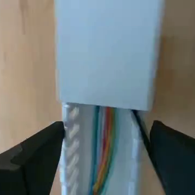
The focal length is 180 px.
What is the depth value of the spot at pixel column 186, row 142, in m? around 0.077 m
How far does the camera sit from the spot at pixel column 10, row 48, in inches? around 5.7 in
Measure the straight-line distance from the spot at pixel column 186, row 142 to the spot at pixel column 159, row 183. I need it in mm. around 95 mm
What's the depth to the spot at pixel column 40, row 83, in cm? around 14.9 cm
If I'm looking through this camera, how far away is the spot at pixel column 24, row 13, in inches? around 5.3 in
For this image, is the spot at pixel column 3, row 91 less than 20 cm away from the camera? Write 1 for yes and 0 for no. 1
